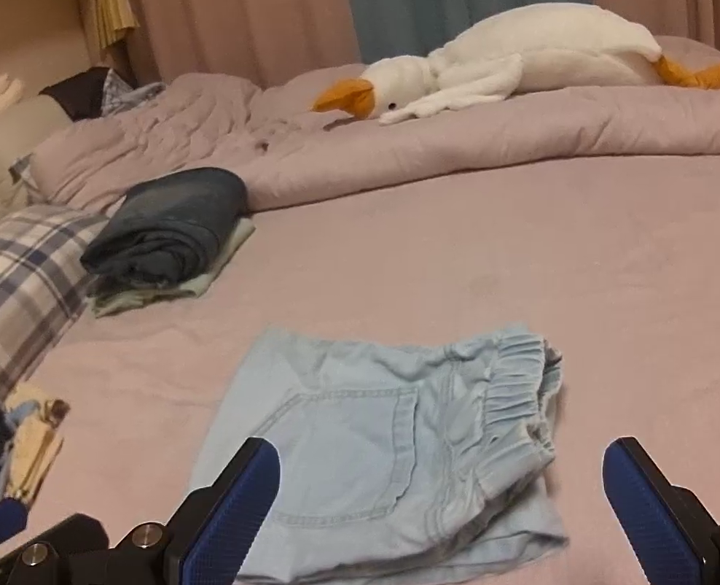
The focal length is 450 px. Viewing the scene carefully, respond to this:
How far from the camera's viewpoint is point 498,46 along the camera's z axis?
28.77 inches

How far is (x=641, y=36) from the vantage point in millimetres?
626

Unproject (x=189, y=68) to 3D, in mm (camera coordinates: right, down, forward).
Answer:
(-656, -809, 1417)

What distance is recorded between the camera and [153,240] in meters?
0.558

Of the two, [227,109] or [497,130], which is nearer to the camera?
[497,130]

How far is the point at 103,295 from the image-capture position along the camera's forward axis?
61.6 cm

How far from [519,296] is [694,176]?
36.1 centimetres

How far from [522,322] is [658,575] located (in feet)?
0.981

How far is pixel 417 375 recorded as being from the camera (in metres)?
0.300

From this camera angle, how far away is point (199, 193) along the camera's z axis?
0.622 m

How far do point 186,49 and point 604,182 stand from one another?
1.502 meters

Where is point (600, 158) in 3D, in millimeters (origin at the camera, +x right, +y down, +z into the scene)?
(349, -207, 581)

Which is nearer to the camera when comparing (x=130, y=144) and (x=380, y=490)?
(x=380, y=490)

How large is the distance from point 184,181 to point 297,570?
0.590 metres

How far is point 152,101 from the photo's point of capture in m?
1.152

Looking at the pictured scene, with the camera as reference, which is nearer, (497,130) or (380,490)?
(380,490)

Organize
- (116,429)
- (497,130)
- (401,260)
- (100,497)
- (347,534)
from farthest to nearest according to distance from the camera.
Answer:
(497,130) → (401,260) → (116,429) → (100,497) → (347,534)

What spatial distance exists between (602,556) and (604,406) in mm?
109

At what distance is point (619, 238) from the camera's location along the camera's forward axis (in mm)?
410

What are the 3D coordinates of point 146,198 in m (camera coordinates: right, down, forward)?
(-0.332, -0.144, 0.626)

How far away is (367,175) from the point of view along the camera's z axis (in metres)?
0.678

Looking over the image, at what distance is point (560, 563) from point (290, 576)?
0.148 metres

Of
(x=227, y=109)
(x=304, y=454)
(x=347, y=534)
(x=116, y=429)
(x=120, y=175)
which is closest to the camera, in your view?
(x=347, y=534)
